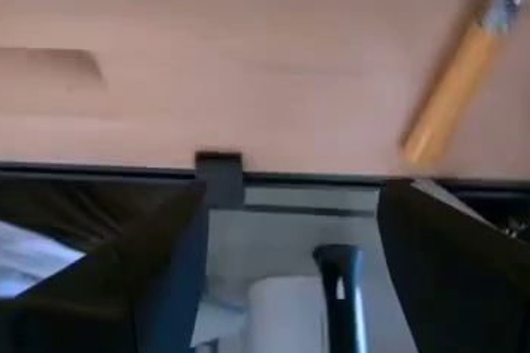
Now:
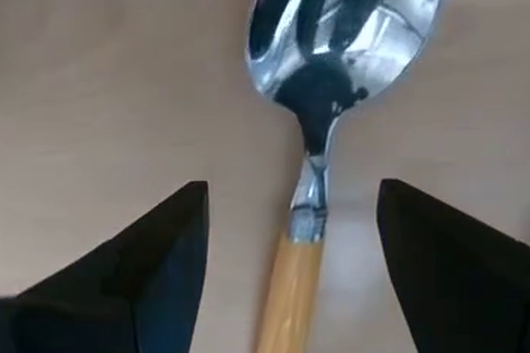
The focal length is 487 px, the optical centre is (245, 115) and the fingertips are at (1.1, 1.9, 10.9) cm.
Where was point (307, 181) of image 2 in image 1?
out of view
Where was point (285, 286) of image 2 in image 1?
[463, 65]
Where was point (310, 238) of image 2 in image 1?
[498, 27]
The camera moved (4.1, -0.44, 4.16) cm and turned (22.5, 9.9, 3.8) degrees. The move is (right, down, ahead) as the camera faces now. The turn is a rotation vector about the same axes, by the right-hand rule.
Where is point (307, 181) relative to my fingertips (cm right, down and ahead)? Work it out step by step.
Same point in image 1: out of view, so can't triangulate
Depth ≈ 12.1 cm
Right of the camera = (x - centre x) · depth / focal length = (307 - 245) · 12.1 / 487 = 1.5 cm
Down from the camera = (y - centre y) · depth / focal length = (181 - 115) · 12.1 / 487 = 1.6 cm
Offset = (right, down, depth) - fingertips = (1.5, 1.6, 12.1) - (1.1, 1.9, 10.9) = (0.4, -0.3, 1.2) cm
Between the fingers? maybe
